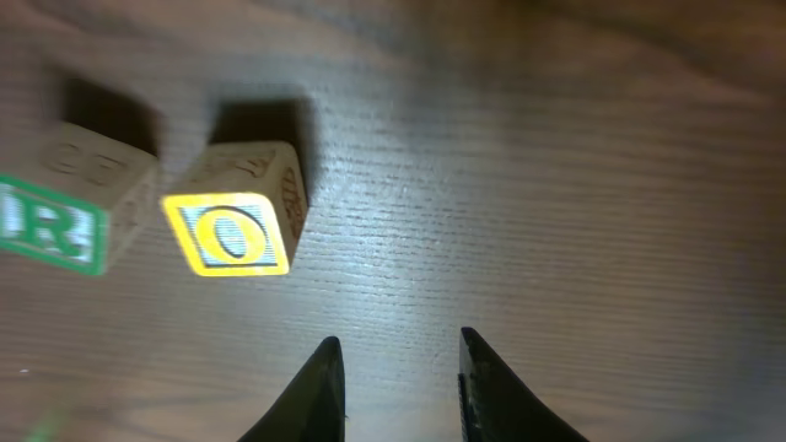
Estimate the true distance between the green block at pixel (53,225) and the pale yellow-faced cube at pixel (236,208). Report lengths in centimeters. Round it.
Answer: Straight line: 5 centimeters.
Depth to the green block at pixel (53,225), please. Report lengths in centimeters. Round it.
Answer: Depth: 11 centimeters.
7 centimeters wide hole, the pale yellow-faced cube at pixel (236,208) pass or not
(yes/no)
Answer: yes
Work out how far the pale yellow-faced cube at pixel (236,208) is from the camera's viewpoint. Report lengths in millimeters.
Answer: It's roughly 105 millimeters from the lens.
